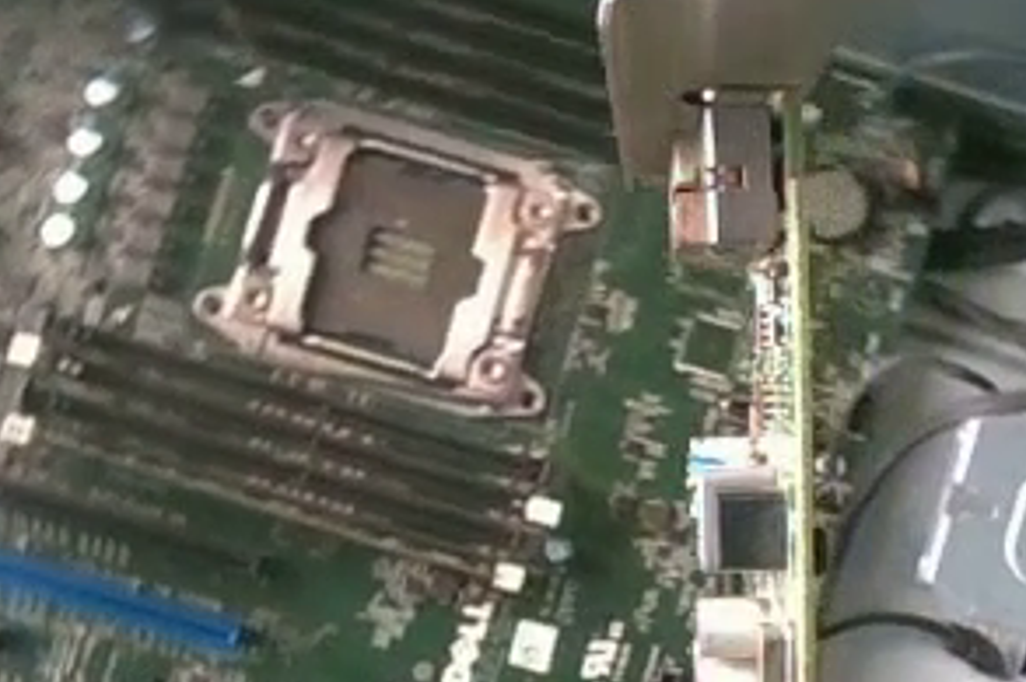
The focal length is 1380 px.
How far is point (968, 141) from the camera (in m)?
0.40
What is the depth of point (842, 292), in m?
0.40
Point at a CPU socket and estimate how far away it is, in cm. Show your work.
Location: (400, 239)
Opposite edges: (253, 216), (536, 297)
Size in pixels = sqrt((536 - 253)**2 + (297 - 216)**2) = 294 px
Actual size ~ 8.3 cm
Depth = focal length * actual size / size in pixels = 1380 * 8.3 / 294 = 39.0 cm
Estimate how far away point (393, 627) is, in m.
0.39
